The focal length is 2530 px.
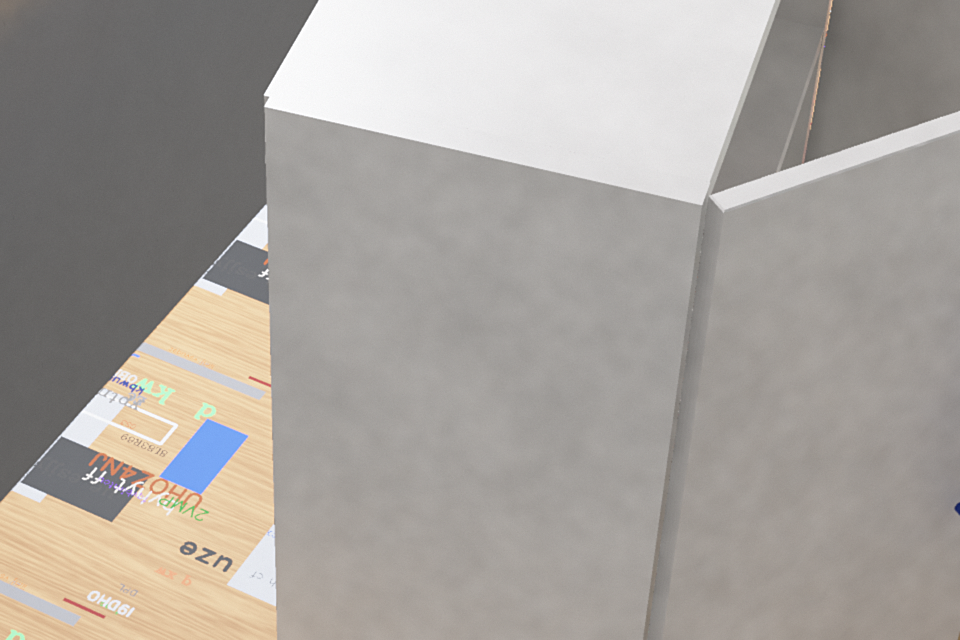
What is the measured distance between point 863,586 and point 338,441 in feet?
1.118

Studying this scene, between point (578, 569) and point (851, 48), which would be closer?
point (578, 569)

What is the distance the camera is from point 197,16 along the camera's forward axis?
218.1 centimetres

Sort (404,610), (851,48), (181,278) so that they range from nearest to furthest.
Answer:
1. (404,610)
2. (851,48)
3. (181,278)

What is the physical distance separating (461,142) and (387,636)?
39.3 centimetres

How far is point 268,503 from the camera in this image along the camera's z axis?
173.0cm

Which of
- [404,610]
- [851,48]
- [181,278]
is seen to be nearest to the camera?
[404,610]

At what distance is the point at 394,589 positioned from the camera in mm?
1488

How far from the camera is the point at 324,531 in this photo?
4.827 ft

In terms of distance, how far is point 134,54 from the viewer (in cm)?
210.1

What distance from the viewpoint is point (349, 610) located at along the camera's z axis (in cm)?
151.4

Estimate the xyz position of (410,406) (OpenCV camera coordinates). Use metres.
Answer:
(-0.038, 0.047, 1.378)

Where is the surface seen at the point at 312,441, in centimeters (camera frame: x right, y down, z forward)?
(-9.4, 6.8, 142.1)

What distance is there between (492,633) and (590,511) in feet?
0.447

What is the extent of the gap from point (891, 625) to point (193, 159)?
3.063ft

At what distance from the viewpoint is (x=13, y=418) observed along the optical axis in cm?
213.4

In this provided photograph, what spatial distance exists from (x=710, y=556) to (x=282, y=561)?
26.2 centimetres

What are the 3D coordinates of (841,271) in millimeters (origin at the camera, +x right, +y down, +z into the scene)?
(186, -25, 1299)

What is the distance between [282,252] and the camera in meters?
1.327

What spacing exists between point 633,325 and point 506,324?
0.070 meters

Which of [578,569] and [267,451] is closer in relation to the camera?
[578,569]

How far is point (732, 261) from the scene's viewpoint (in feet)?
4.094
